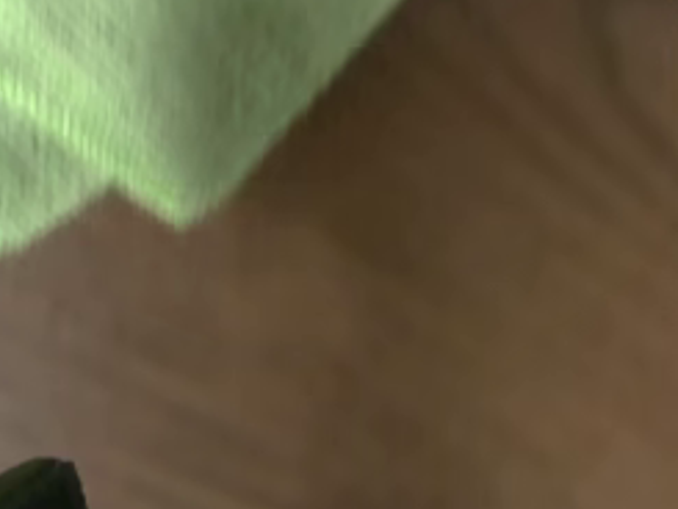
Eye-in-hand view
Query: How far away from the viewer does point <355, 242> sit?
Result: Roughly 0.257 m from the viewpoint.
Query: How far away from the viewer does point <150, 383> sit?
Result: Roughly 0.246 m from the viewpoint.
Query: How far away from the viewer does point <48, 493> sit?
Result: Roughly 0.097 m from the viewpoint.
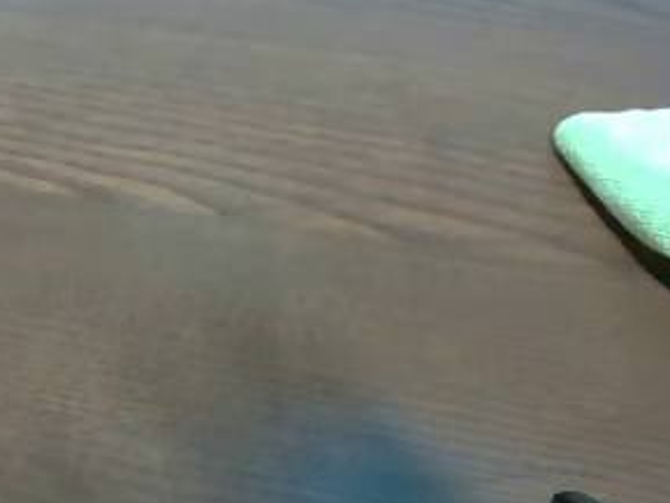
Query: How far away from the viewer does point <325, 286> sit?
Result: Roughly 0.297 m from the viewpoint.
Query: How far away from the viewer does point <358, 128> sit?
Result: Roughly 0.371 m from the viewpoint.
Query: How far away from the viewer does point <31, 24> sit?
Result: Roughly 0.394 m from the viewpoint.
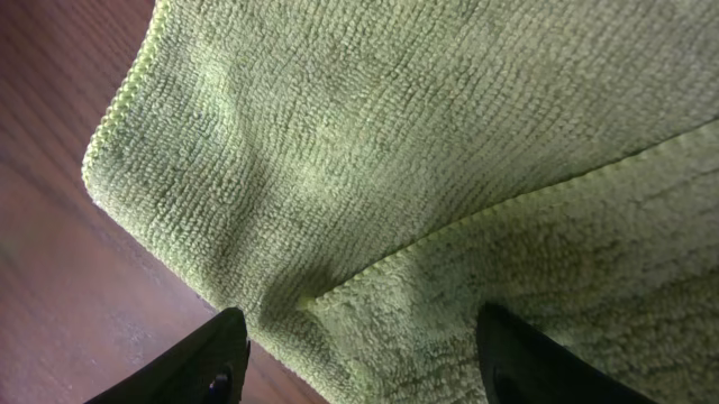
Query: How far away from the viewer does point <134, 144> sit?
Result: Roughly 0.108 m from the viewpoint.
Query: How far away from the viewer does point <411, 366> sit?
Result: Roughly 0.100 m from the viewpoint.
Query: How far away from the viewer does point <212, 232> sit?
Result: Roughly 0.110 m from the viewpoint.
